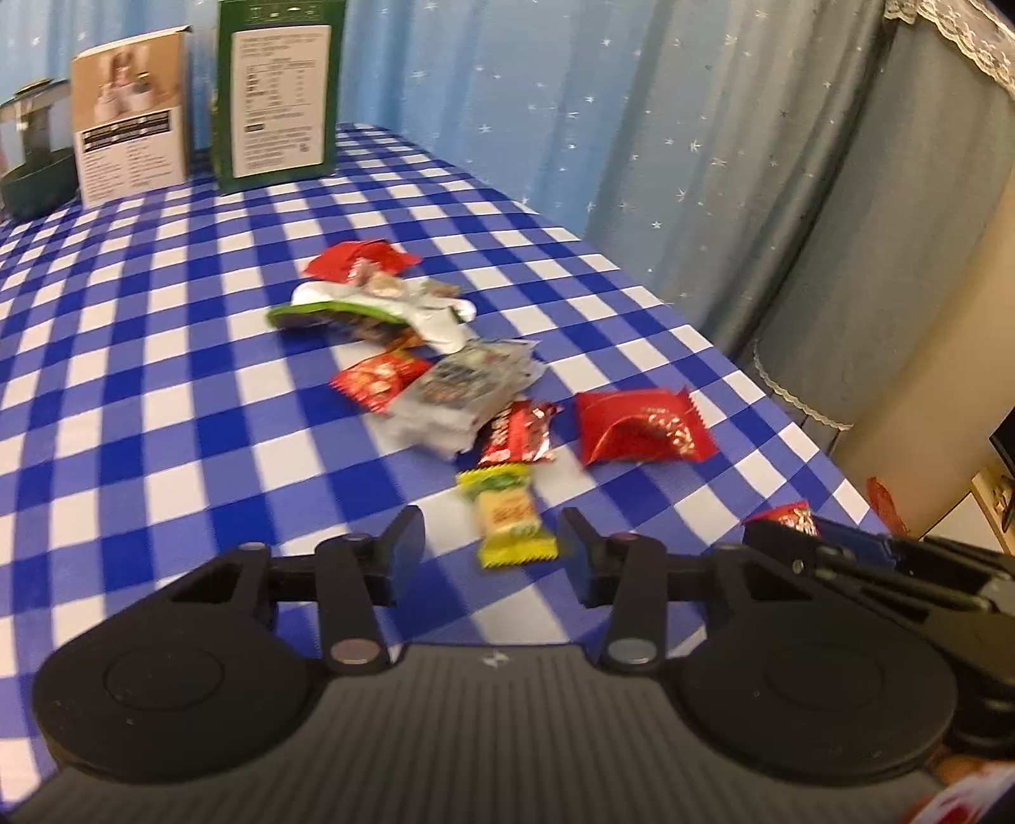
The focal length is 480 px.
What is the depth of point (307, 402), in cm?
21.9
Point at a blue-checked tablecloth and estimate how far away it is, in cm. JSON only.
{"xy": [159, 381], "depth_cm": 20.8}
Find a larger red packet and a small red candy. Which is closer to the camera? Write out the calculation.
Larger red packet: at (641, 428), depth ≈ 21.2 cm
Small red candy: at (790, 515), depth ≈ 16.4 cm
Depths: 16.4 < 21.2
Closer: small red candy
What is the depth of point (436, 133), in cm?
72.9
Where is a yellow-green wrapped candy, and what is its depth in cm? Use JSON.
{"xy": [511, 517], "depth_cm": 18.3}
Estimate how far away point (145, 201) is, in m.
0.356
